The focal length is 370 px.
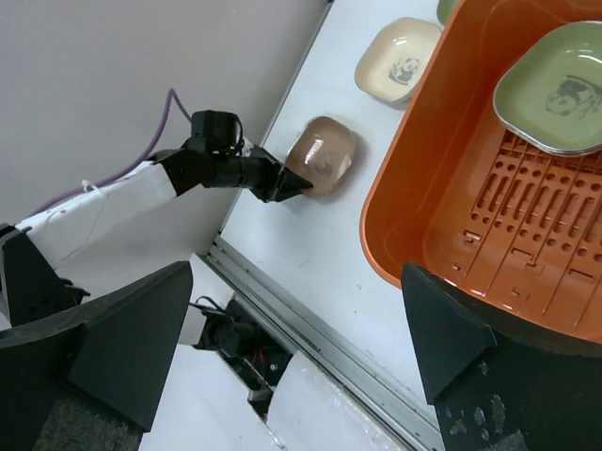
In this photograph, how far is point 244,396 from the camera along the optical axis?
2.280 feet

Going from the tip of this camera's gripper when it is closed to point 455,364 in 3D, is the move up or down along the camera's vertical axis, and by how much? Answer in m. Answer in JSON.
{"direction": "down", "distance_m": 0.017}

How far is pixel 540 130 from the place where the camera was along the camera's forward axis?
0.444m

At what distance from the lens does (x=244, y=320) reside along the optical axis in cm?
73.7

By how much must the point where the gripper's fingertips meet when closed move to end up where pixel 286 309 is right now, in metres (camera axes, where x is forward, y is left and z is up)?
(0.546, 0.037, -0.144)

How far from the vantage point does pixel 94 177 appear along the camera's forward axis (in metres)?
0.699

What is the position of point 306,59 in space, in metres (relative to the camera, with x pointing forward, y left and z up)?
(0.828, 0.007, 0.368)

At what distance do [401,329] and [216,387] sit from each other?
423 mm

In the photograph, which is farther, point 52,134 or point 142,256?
point 142,256

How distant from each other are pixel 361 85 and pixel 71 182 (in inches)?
22.34

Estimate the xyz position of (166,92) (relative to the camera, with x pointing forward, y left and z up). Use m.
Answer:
(0.727, 0.282, 0.258)

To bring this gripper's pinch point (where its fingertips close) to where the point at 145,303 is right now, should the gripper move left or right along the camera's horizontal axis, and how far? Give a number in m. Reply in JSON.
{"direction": "left", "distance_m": 0.043}

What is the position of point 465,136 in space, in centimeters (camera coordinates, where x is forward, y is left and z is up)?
(51.2, -21.7, 12.0)

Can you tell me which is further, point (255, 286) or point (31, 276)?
point (255, 286)

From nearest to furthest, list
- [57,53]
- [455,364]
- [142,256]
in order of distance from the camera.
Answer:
[455,364]
[57,53]
[142,256]

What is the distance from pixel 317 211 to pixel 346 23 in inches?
16.30

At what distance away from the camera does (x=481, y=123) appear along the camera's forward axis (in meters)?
0.517

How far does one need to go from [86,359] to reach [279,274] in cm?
64.2

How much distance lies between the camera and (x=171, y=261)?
873 millimetres

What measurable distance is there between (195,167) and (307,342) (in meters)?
0.351

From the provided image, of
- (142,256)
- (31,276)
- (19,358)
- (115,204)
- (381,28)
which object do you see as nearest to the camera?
(19,358)

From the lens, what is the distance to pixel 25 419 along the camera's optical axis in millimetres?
66

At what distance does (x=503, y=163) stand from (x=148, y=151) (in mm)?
599

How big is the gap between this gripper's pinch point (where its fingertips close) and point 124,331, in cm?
6.8

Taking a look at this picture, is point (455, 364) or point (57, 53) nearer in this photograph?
point (455, 364)

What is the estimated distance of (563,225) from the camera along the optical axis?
432 mm

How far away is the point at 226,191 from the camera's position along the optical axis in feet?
2.901
